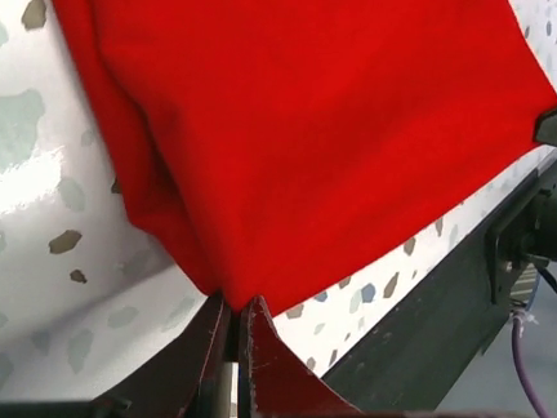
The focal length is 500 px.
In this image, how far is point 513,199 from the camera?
447 mm

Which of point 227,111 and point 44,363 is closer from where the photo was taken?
point 44,363

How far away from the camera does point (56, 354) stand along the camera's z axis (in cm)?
15.2

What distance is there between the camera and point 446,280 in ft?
1.20

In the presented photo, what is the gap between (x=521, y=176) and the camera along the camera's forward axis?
45.8 centimetres

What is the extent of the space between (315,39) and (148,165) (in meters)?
0.09

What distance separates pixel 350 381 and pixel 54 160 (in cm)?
20.8

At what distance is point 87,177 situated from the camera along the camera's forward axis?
0.496 ft

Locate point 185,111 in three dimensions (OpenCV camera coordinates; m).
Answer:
(-0.029, -0.030, 0.155)

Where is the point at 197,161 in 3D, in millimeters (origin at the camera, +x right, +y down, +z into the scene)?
(-25, -14, 153)

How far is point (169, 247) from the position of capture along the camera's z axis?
0.529ft

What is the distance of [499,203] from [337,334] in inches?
9.17

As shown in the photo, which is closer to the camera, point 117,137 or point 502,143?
point 117,137

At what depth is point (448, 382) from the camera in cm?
39.1

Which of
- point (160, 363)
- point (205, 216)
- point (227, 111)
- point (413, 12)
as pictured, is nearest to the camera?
point (160, 363)

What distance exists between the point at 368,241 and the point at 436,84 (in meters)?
0.09

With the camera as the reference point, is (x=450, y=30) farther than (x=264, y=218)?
Yes

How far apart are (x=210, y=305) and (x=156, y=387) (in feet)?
0.16

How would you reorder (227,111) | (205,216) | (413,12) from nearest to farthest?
(205,216)
(227,111)
(413,12)

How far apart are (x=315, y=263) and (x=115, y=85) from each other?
97mm

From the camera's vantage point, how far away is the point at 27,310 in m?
0.14

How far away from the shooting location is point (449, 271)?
367 millimetres

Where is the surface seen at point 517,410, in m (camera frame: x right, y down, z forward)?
(0.265, 0.224, 0.556)
